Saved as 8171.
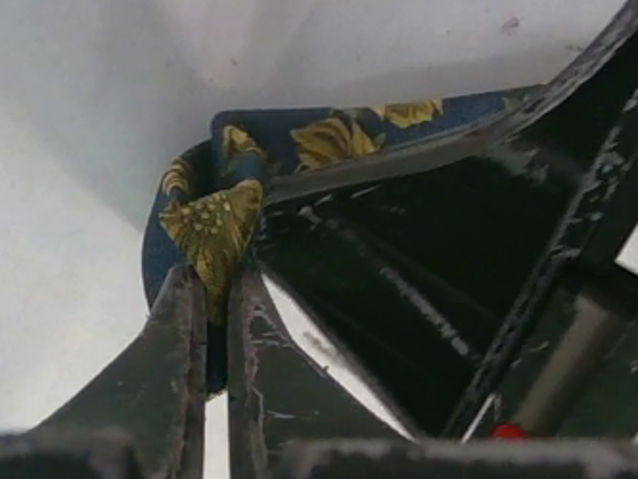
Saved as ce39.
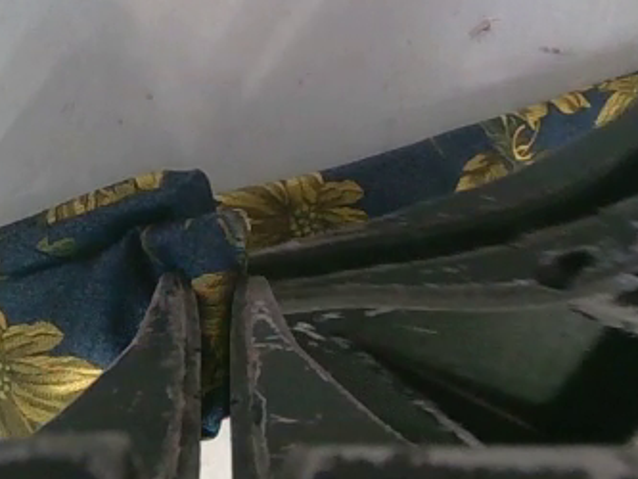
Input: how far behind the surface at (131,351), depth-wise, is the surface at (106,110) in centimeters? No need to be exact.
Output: by 7 cm
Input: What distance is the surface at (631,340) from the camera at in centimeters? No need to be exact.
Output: Around 14 cm.
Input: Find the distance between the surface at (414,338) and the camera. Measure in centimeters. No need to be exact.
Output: Roughly 15 cm.
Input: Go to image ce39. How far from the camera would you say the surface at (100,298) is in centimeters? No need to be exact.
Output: That's 15 cm.
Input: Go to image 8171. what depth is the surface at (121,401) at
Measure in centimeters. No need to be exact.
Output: I'd estimate 9 cm.
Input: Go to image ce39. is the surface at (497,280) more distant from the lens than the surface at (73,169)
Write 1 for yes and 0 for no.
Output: 0
